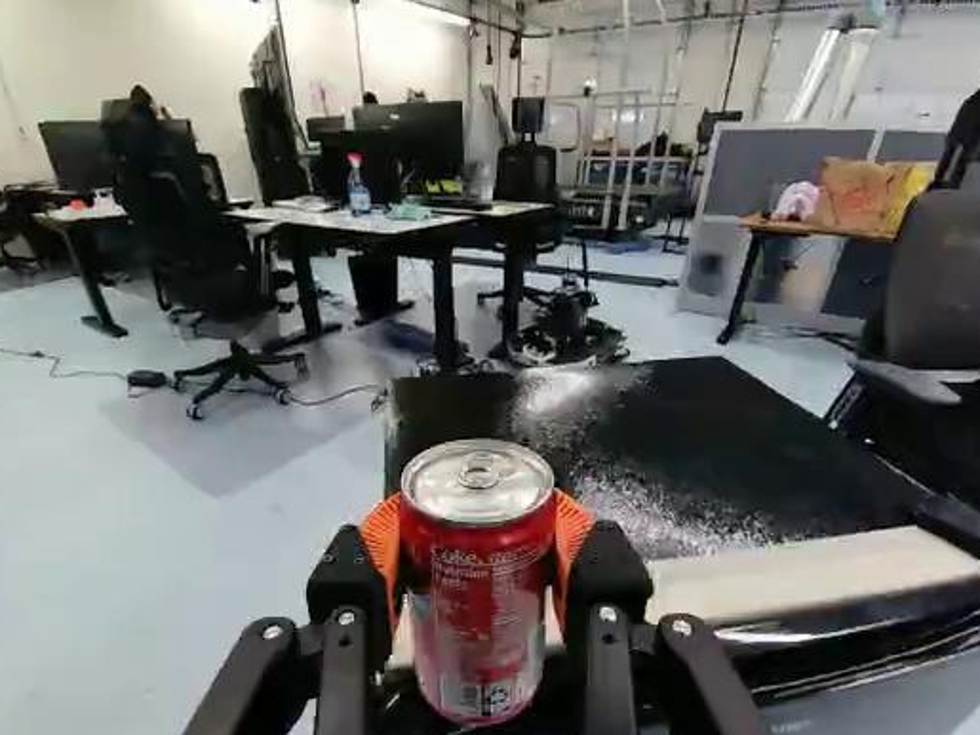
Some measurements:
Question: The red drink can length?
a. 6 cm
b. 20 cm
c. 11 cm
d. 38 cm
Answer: c

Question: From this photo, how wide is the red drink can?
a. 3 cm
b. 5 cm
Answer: b

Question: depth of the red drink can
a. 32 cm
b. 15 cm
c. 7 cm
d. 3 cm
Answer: b

